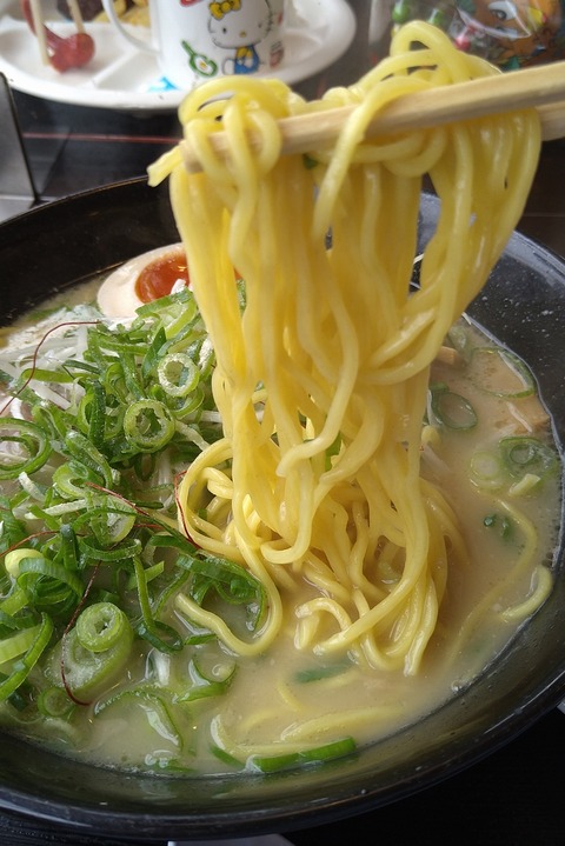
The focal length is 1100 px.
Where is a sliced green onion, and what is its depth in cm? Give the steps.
Position in the image: (303, 757)
Edge pixels: (250, 766), (356, 746)
Apparent size = sqrt((356 - 250)**2 + (766 - 746)**2) = 108 px
True size ~ 2.7 cm
Depth = focal length * true size / apparent size = 1100 * 2.7 / 108 = 27.5 cm
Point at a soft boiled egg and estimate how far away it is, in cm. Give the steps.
Position in the image: (143, 280)
Edge pixels: (99, 307), (185, 255)
Apparent size = sqrt((185 - 99)**2 + (307 - 255)**2) = 100 px
True size ~ 3.7 cm
Depth = focal length * true size / apparent size = 1100 * 3.7 / 100 = 40.7 cm
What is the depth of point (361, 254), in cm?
25.6
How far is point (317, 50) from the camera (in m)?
0.514
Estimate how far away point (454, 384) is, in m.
0.381
